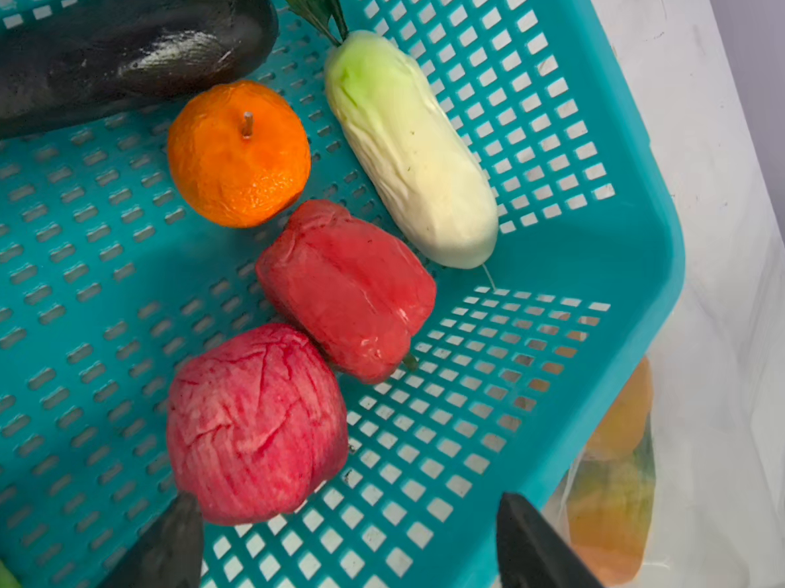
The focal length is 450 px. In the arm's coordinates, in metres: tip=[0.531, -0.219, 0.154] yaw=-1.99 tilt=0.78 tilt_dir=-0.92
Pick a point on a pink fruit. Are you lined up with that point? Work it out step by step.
Pink fruit: pixel (259, 431)
Spot straight below the gripper: (272, 466)
Gap right in the image ≈ -0.005 m
Gap up in the image ≈ 0.011 m
Image right, in the arm's axes = (cos(yaw), sin(yaw)) = (cos(-1.99), sin(-1.99)) = (-0.407, -0.913)
Image up, in the arm's axes = (-sin(yaw), cos(yaw)) = (0.913, -0.407)
Move = gap right × image right + gap up × image up = -0.005 × (-0.407, -0.913) + 0.011 × (0.913, -0.407) = (0.012, 0.000) m
Goal = tip + move = (0.531, -0.219) + (0.012, 0.000) = (0.543, -0.219) m
Distance to move = √(0.012² + 0.000²) = 0.012 m
Lined up (within 0.02 m)? 0.012 < 0.02, so yes
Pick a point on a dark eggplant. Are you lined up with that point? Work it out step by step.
Dark eggplant: pixel (157, 40)
Spot straight below the gripper: (272, 466)
Gap right in the image ≈ -0.045 m
Gap up in the image ≈ 0.147 m
Image right, in the arm's axes = (cos(yaw), sin(yaw)) = (cos(-1.99), sin(-1.99)) = (-0.407, -0.913)
Image up, in the arm's axes = (-sin(yaw), cos(yaw)) = (0.913, -0.407)
Move = gap right × image right + gap up × image up = -0.045 × (-0.407, -0.913) + 0.147 × (0.913, -0.407) = (0.153, -0.019) m
Goal = tip + move = (0.531, -0.219) + (0.153, -0.019) = (0.684, -0.238) m
Distance to move = √(0.153² + (-0.019)²) = 0.154 m
Lined up (within 0.02 m)? 0.154 ≥ 0.02, so no
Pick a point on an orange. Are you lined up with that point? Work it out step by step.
Orange: pixel (237, 133)
Spot straight below the gripper: (272, 466)
Gap right in the image ≈ -0.013 m
Gap up in the image ≈ 0.116 m
Image right, in the arm's axes = (cos(yaw), sin(yaw)) = (cos(-1.99), sin(-1.99)) = (-0.407, -0.913)
Image up, in the arm's axes = (-sin(yaw), cos(yaw)) = (0.913, -0.407)
Move = gap right × image right + gap up × image up = -0.013 × (-0.407, -0.913) + 0.116 × (0.913, -0.407) = (0.111, -0.035) m
Goal = tip + move = (0.531, -0.219) + (0.111, -0.035) = (0.642, -0.254) m
Distance to move = √(0.111² + (-0.035)²) = 0.116 m
Lined up (within 0.02 m)? 0.116 ≥ 0.02, so no
